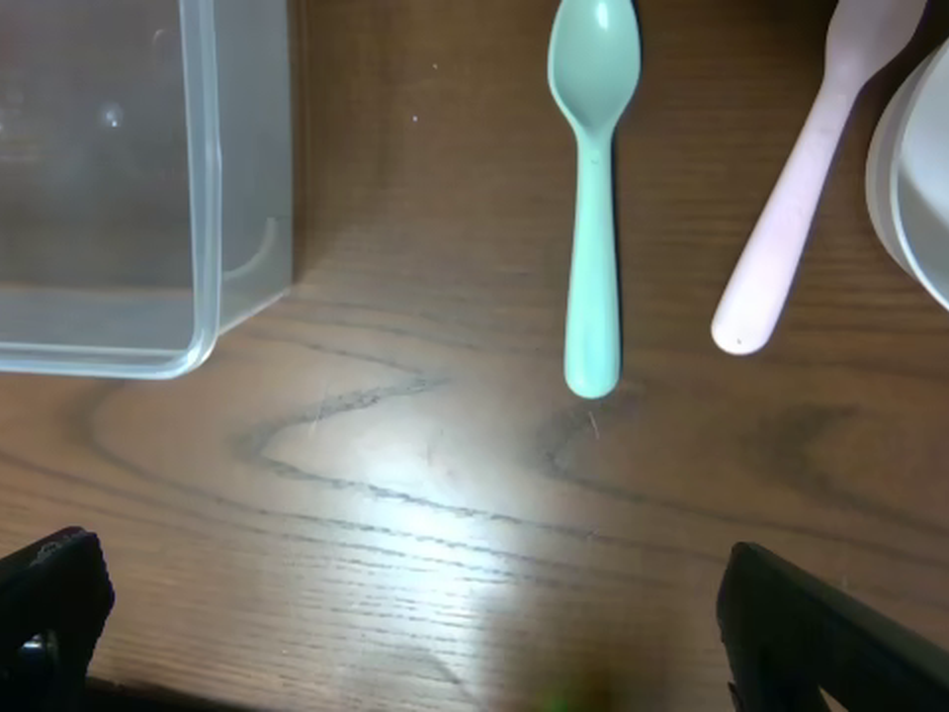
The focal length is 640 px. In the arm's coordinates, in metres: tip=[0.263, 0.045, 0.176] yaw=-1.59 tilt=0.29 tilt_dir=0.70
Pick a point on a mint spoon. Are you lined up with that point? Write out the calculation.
Mint spoon: at (596, 42)
Going straight down, the gripper lands at: (489, 343)
Offset right in the image ≈ 0.036 m
Offset up in the image ≈ 0.115 m
Image right, in the arm's axes = (cos(yaw), sin(yaw)) = (cos(-1.59), sin(-1.59)) = (-0.019, -1.000)
Image up, in the arm's axes = (-sin(yaw), cos(yaw)) = (1.000, -0.019)
Move = offset right × image right + offset up × image up = 0.036 × (-0.019, -1.000) + 0.115 × (1.000, -0.019) = (0.114, -0.038) m
New position = tip + move = (0.263, 0.045) + (0.114, -0.038) = (0.377, 0.007) m
Length of the move = √(0.114² + (-0.038)²) = 0.120 m
Lined up (within 0.02 m)? 0.120 ≥ 0.02, so no
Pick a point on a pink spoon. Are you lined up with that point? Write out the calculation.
Pink spoon: at (864, 52)
Going straight down, the gripper lands at: (489, 343)
Offset right in the image ≈ 0.125 m
Offset up in the image ≈ 0.108 m
Image right, in the arm's axes = (cos(yaw), sin(yaw)) = (cos(-1.59), sin(-1.59)) = (-0.019, -1.000)
Image up, in the arm's axes = (-sin(yaw), cos(yaw)) = (1.000, -0.019)
Move = offset right × image right + offset up × image up = 0.125 × (-0.019, -1.000) + 0.108 × (1.000, -0.019) = (0.106, -0.127) m
New position = tip + move = (0.263, 0.045) + (0.106, -0.127) = (0.369, -0.082) m
Length of the move = √(0.106² + (-0.127)²) = 0.165 m
Lined up (within 0.02 m)? 0.165 ≥ 0.02, so no
